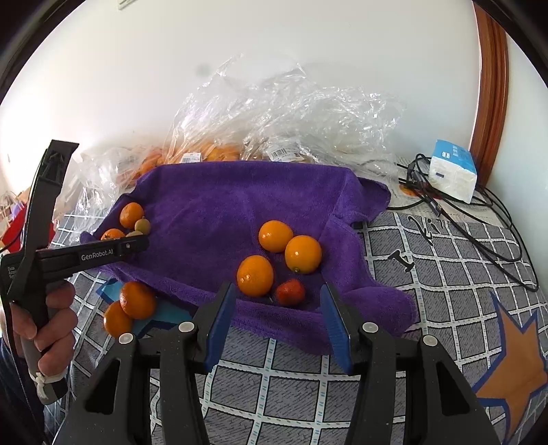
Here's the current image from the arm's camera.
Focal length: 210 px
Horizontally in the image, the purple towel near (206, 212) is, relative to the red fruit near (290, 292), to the left.
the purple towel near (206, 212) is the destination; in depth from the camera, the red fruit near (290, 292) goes farther
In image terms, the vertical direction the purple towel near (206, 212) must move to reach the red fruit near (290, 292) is down.
